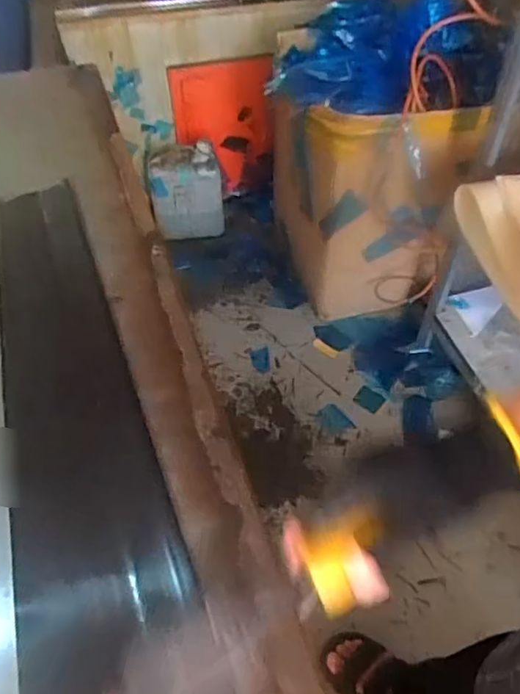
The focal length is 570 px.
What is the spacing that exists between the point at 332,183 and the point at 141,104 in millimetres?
610

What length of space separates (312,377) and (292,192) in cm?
47.1

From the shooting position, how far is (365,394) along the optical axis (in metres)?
1.464

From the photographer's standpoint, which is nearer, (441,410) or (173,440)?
(173,440)

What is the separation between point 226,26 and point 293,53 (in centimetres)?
24.9

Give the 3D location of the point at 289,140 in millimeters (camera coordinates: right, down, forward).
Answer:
(69, -456, 1355)

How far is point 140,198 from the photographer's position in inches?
27.63

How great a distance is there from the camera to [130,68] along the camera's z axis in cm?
152.0

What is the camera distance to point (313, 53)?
4.182 ft

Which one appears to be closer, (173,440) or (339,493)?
(173,440)

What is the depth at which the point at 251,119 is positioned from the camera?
1.700 meters

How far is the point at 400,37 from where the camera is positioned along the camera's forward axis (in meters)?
1.199

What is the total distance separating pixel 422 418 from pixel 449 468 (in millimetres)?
147

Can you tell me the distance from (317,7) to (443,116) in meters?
0.499

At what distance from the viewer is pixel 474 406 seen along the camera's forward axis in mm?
1386

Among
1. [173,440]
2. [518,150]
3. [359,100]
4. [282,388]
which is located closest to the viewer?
[173,440]

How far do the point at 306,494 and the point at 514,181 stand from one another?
0.774m

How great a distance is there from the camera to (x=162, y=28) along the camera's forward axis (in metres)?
1.434

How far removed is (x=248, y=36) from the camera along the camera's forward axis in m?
1.468

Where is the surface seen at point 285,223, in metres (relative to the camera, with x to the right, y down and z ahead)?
(0.075, -0.338, 1.663)

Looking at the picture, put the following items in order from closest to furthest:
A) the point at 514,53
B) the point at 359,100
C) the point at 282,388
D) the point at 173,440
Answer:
the point at 173,440
the point at 514,53
the point at 359,100
the point at 282,388

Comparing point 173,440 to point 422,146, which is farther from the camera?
point 422,146

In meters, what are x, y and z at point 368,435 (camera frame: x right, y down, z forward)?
(0.271, 0.223, 1.401)
